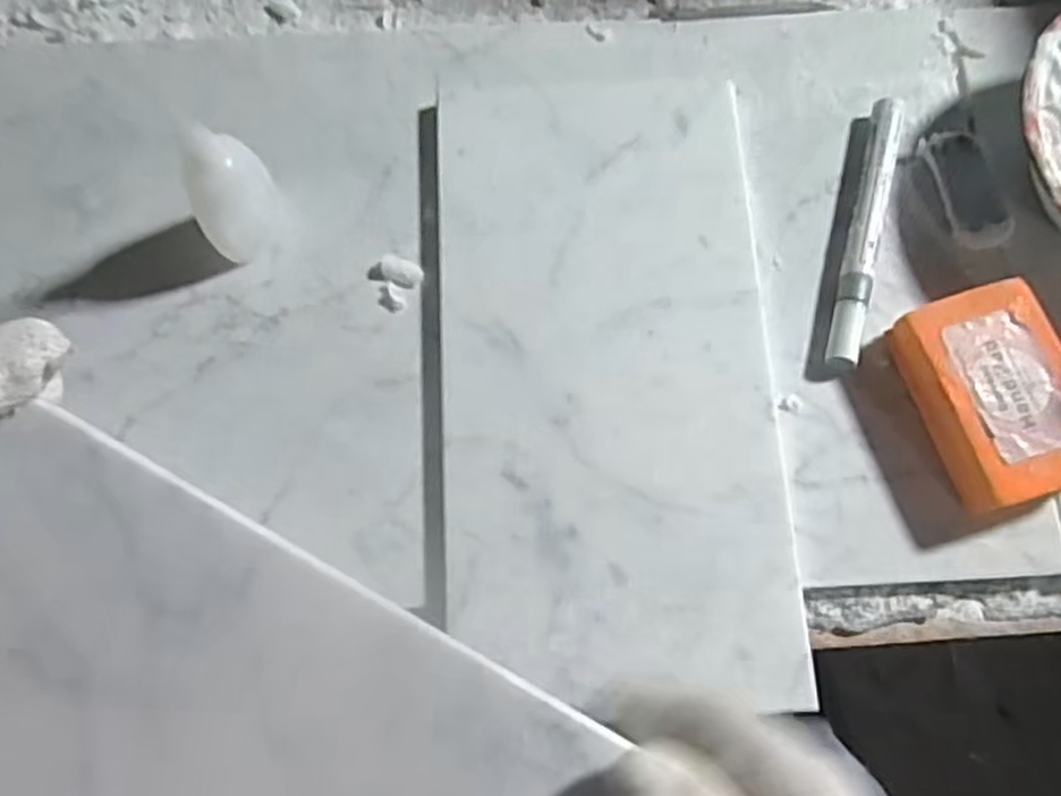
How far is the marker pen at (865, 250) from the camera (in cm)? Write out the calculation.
Edges: (890, 97), (837, 370)
Actual size across the line of sight ~ 13.5 cm
Size in pixels = sqrt((890 - 837)**2 + (370 - 97)**2) = 278 px
Focal length ~ 810 px
Distance = focal length * actual size / size in pixels = 810 * 13.5 / 278 = 39.3 cm
